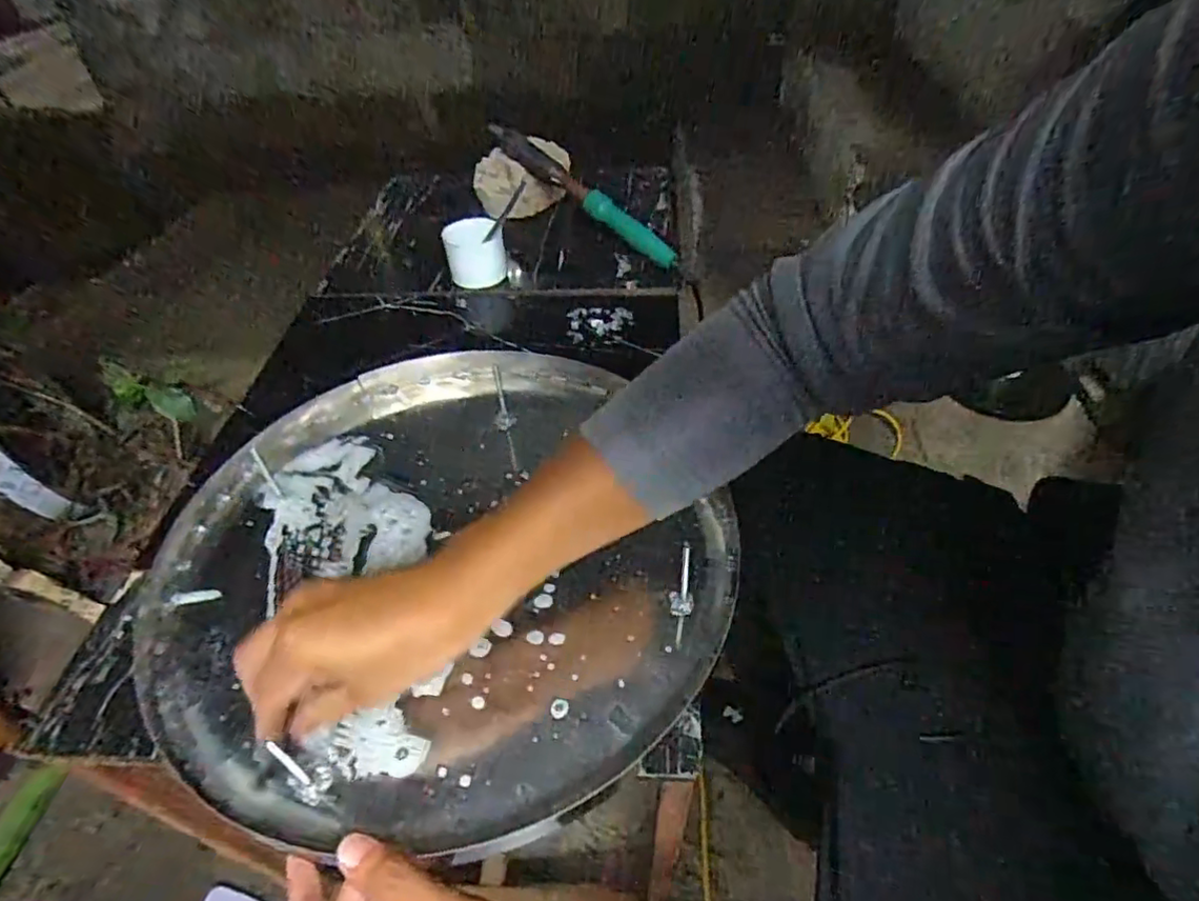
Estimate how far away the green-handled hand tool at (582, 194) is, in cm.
74.8
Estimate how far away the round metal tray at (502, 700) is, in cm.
46.2
